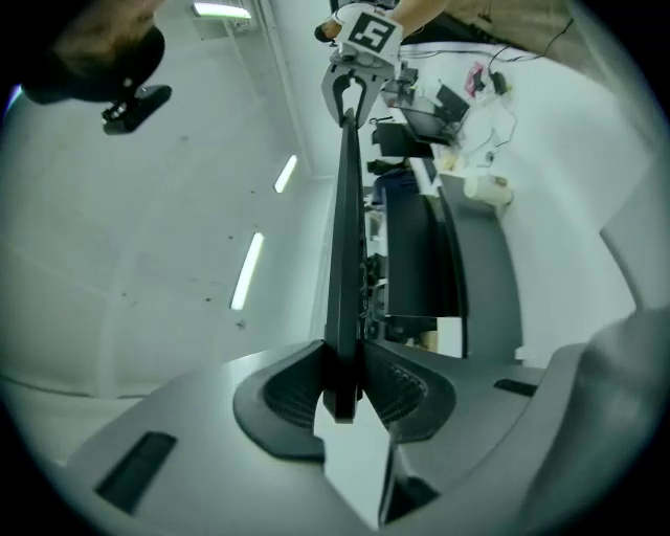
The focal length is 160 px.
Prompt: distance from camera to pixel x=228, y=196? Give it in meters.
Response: 2.31

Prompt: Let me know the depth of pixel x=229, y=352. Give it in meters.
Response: 2.28

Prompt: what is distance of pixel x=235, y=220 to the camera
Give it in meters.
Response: 2.50

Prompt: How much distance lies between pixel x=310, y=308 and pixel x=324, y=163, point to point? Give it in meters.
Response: 3.78

